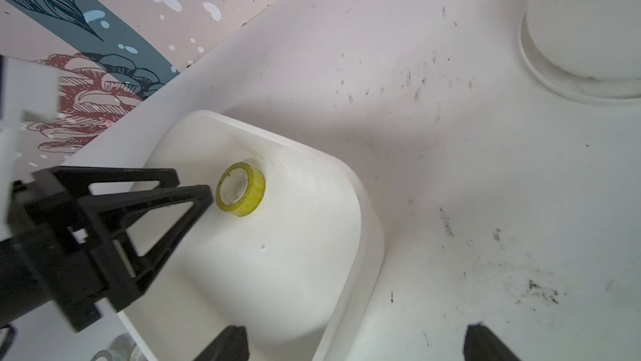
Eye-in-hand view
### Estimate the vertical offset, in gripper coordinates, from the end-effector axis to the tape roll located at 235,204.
2.4 inches down

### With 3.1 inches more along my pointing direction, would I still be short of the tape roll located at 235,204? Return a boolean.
True

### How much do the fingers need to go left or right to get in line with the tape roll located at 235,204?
4.5 inches to the left

